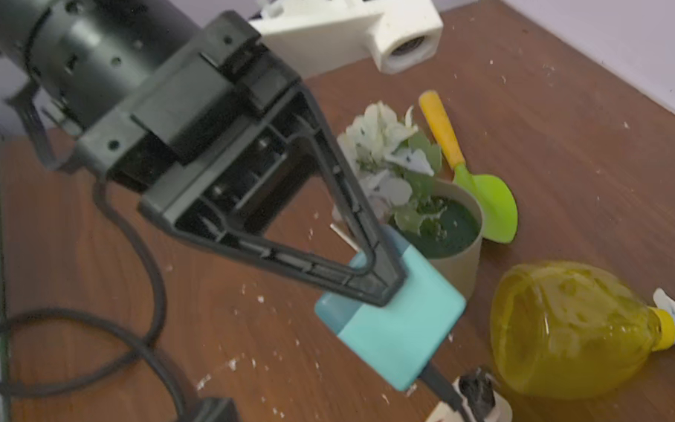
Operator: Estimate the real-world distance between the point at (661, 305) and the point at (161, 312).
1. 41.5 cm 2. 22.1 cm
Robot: 1. 41.5 cm
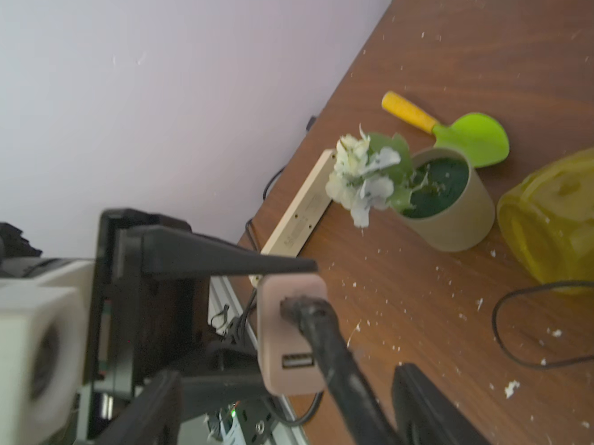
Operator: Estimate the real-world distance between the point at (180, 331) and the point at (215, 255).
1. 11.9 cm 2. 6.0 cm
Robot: 2. 6.0 cm
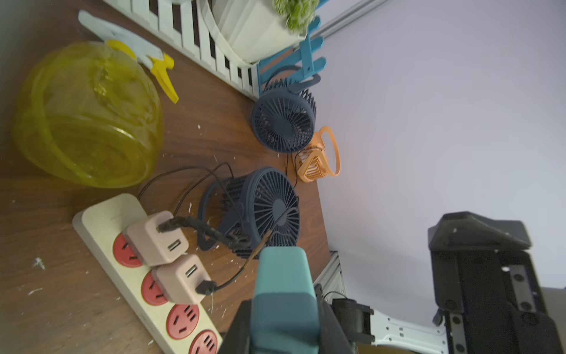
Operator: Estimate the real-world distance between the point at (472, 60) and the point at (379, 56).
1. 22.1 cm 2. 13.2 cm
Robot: 1. 22.1 cm
